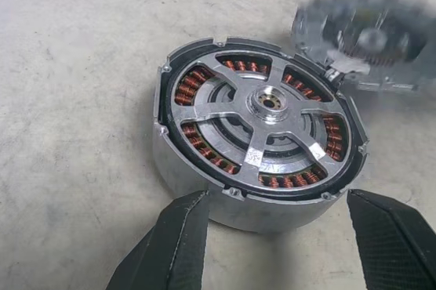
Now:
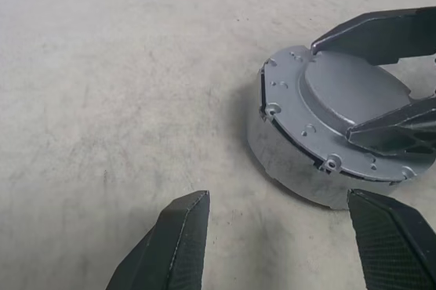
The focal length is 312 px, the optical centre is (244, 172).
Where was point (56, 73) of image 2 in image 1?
out of view
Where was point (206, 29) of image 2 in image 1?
[122, 16]
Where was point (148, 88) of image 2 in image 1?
[43, 95]
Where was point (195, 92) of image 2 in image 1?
[106, 96]
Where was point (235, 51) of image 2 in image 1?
[158, 40]
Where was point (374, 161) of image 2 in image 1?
moved
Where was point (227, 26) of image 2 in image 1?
[149, 10]
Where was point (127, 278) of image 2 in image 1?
on the gripper
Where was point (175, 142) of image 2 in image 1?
[76, 163]
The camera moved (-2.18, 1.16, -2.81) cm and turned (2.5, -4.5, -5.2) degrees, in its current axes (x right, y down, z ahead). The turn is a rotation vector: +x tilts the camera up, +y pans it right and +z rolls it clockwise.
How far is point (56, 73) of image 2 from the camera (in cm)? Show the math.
Same point in image 1: out of view, so can't triangulate
Depth ≈ 16.6 cm
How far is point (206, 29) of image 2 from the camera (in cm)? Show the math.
Same point in image 1: (122, 16)
Lens distortion: small
Without the rotation = (122, 16) rotated by (-2.5, 4.5, 5.2) degrees = (165, 27)
Disparity in x = 165 − 206 = -41 px
Pixels from centre = 165 − 244 = -79 px
Depth = (focal length × move right − pixels from centre × move ahead) / disparity = (312 × (-2.18) − (-79) × (-2.81)) / (-41) = (-680.16 − 221.99) / (-41) = -902.15 / (-41) = 22.0 cm
